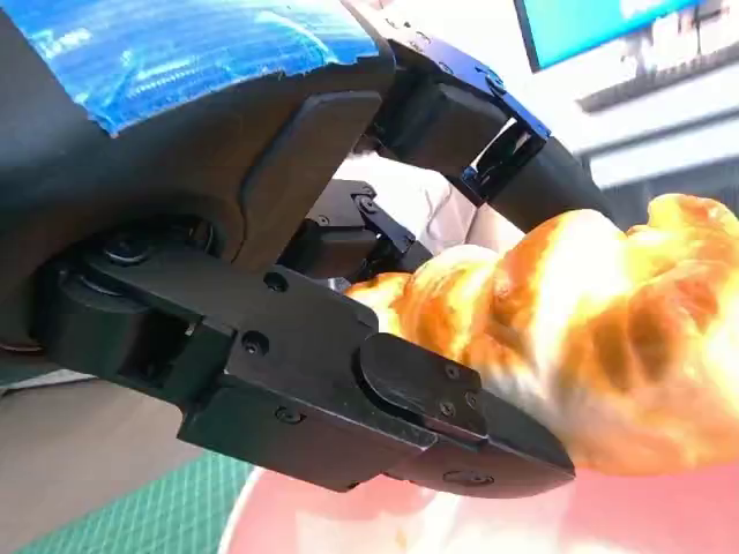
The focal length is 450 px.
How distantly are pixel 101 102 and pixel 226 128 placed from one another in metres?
0.014

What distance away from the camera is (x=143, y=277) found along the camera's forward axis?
0.059 metres

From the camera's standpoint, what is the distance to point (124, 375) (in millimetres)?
66

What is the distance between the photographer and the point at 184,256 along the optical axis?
0.213 feet

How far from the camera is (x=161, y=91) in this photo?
5.2 cm

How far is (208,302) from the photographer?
6.3cm

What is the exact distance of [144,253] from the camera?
61 mm

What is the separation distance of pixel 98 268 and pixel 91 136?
0.053 ft

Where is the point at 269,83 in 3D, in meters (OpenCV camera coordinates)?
(-0.013, -0.025, 0.058)

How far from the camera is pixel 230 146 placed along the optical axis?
0.198 ft

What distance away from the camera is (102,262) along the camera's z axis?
0.057 metres

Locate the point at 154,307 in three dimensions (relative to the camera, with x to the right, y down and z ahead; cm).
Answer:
(-2.9, 0.4, 6.0)

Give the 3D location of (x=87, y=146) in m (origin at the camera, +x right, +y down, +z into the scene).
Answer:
(-0.031, -0.015, 0.050)

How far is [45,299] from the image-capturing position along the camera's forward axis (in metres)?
0.058

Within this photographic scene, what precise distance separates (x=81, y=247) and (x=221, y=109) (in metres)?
0.025

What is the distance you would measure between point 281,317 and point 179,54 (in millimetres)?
38
